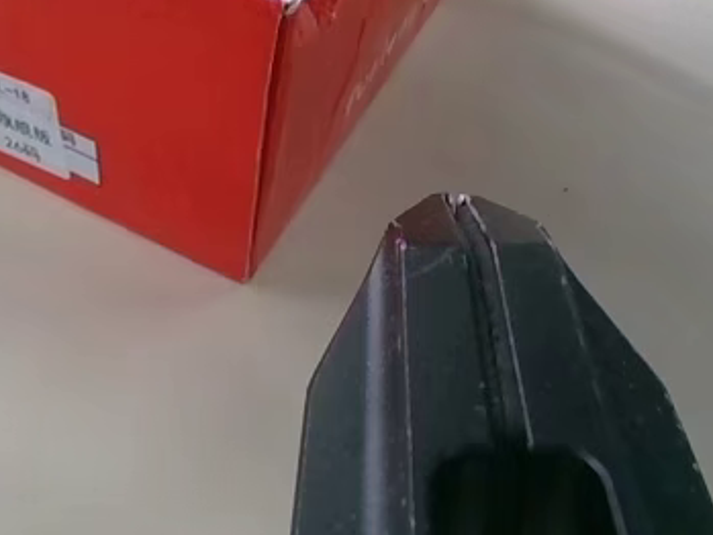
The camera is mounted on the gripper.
1. depth of the spot at (227, 280)
Roughly is fine. Don't use digits.
Seven inches.
2. How far does the shoebox at (103, 60) lie from the point of view of this shot? Roughly is fine. Don't use digits.
Six inches.
3. If I'm looking through this camera, how far away is the spot at (562, 84)? Roughly is fine. Don't use digits.
Ten inches.
4. Camera-to-spot at (331, 172) range? Roughly is fine. Don't use digits.
Nine inches.
